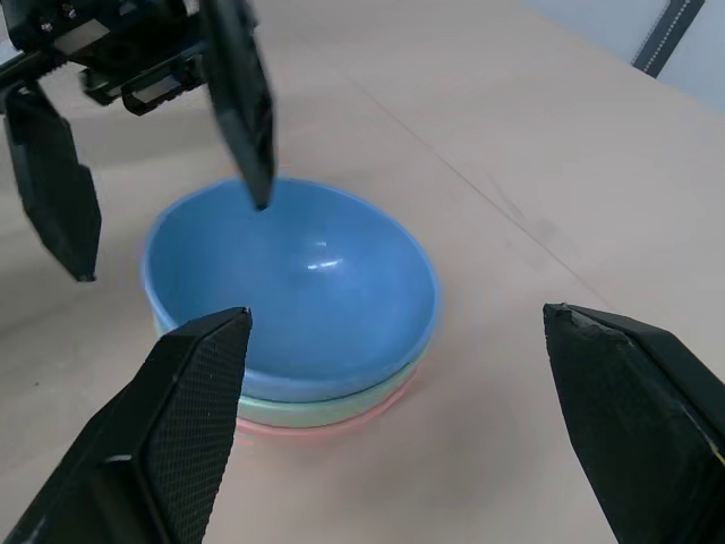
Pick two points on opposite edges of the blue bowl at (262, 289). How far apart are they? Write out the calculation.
True span ≈ 13.1 cm
Edge pixels: (145, 287), (439, 293)
Apparent span = √((439 − 145)² + (293 − 287)²) = 294 px
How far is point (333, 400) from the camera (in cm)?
18.3
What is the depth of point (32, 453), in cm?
21.1
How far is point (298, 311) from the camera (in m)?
0.256
